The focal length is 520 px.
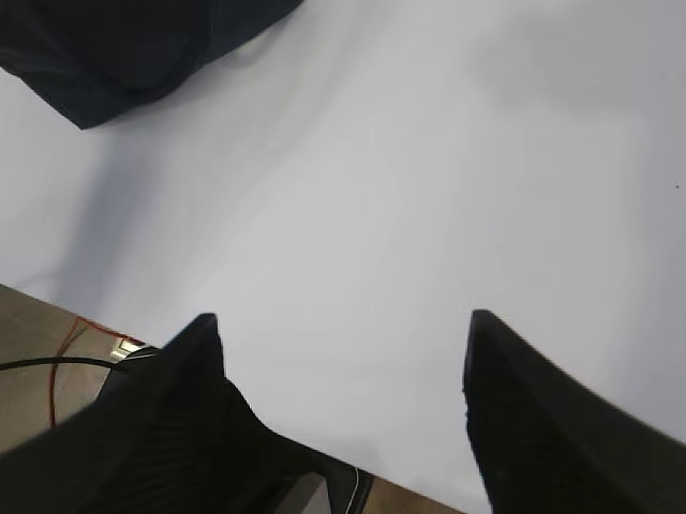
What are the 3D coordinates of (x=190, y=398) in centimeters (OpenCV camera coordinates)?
(-2.9, 3.0, 9.8)

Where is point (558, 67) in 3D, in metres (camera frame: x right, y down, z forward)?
(0.177, -0.141, 0.439)

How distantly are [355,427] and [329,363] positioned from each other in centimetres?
5.2

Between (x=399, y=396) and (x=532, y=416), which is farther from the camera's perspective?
(x=399, y=396)

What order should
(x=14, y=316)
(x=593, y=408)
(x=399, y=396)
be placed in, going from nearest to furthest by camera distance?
(x=593, y=408)
(x=399, y=396)
(x=14, y=316)

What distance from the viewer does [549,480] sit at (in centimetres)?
7.7

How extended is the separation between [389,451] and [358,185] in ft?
0.688

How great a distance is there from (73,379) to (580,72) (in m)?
1.383

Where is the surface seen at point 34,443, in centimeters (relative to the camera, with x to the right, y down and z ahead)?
(-4.2, 2.8, 7.2)

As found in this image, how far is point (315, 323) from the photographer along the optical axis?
421 mm

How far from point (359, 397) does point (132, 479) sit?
348mm

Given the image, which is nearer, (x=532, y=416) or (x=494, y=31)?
(x=532, y=416)

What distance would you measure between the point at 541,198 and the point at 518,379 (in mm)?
360

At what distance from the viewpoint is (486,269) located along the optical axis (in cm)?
41.6

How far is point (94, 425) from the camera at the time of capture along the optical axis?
3.01 inches

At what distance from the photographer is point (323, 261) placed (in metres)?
0.429

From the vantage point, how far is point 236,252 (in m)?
0.438

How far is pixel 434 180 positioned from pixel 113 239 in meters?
0.276

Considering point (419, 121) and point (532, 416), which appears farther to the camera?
point (419, 121)

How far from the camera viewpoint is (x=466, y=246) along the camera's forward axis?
421 mm

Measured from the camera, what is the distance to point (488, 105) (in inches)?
17.31

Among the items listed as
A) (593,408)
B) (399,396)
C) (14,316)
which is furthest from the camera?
(14,316)

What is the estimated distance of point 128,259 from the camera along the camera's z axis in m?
0.445
